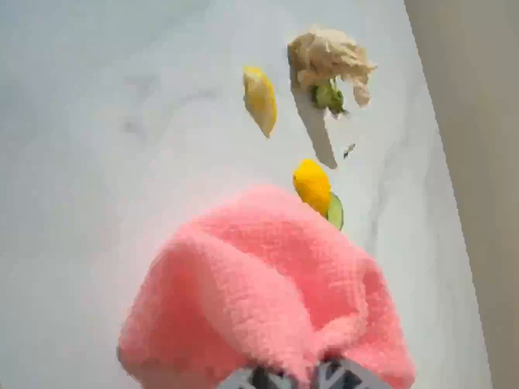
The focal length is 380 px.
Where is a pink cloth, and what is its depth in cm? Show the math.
Location: (266, 280)
Edge pixels: (129, 308), (386, 283)
Size in the image = sqrt((386 - 129)^2 + (308 - 283)^2) = 258 px
True size ≈ 8.7 cm
Distance = focal length * true size / size in the image = 380 * 8.7 / 258 = 12.8 cm
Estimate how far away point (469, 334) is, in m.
0.676
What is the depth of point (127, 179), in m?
0.133
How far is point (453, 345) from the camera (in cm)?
54.9
